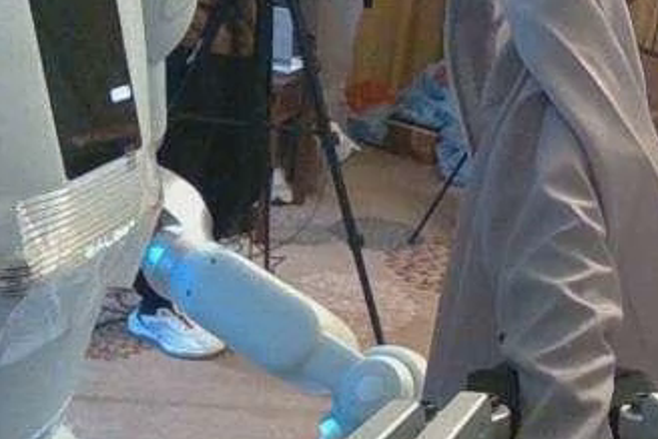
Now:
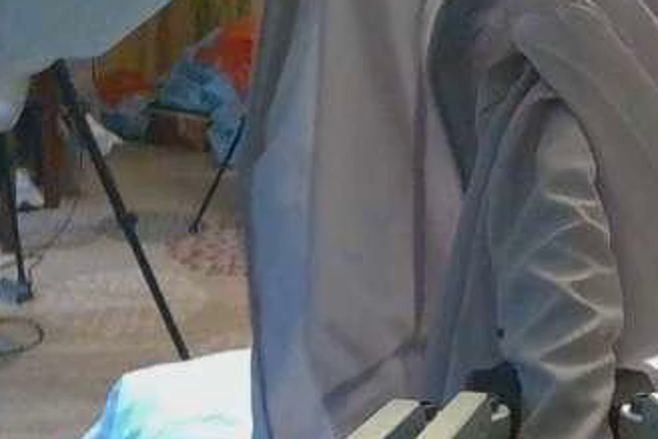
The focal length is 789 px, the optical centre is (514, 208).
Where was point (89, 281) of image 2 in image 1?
[319, 280]
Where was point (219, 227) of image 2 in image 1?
[434, 242]
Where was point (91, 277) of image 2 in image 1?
[321, 277]
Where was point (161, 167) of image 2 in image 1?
[392, 175]
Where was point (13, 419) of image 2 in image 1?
[244, 400]
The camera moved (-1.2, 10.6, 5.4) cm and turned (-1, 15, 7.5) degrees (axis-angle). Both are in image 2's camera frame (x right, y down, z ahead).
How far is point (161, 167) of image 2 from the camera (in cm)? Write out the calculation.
Same point in image 1: (392, 175)
Lens distortion: small
Without the rotation = (392, 175) rotated by (1, -15, -7.5) degrees = (162, 190)
Parallax in y = 190 − 167 = 23 px
Pixels from centre = 190 − 208 = -18 px
Depth = (focal length × move down − pixels from centre × move ahead) ÷ parallax = (789 × 10.6 − (-18) × 5.4) ÷ 23 = (8363.4 − (-97.2)) ÷ 23 = 8460.6 ÷ 23 = 367.9 cm
